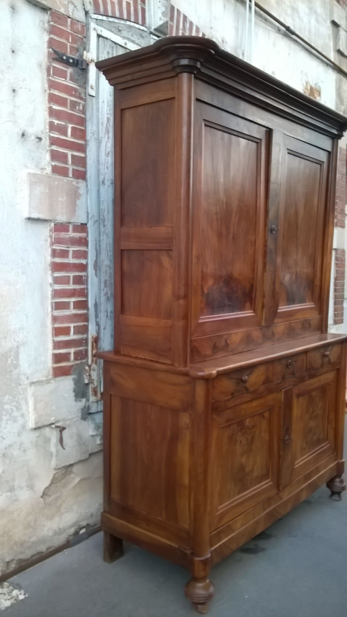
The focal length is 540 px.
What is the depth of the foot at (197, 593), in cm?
227.5
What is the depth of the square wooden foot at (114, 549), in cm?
267.4
